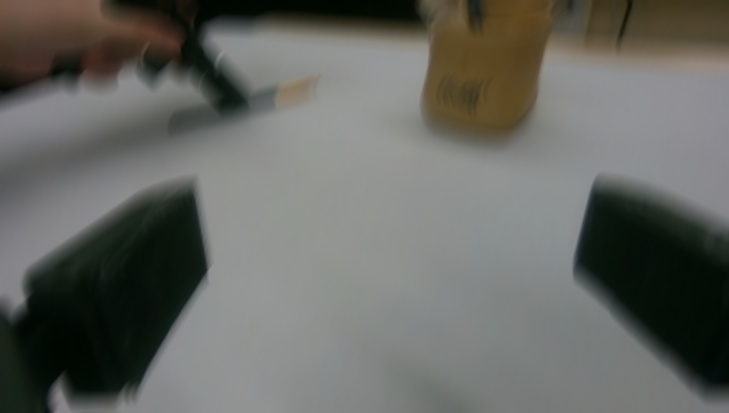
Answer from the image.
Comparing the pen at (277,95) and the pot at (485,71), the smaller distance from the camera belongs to the pot.
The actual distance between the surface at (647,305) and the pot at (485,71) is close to 0.203 m.
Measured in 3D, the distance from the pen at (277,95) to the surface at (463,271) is 0.278 m.
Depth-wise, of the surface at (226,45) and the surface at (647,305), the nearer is the surface at (647,305).
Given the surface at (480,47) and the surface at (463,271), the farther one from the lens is the surface at (480,47).
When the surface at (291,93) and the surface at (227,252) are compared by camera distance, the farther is the surface at (291,93).
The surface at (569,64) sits 0.351 m from the camera.
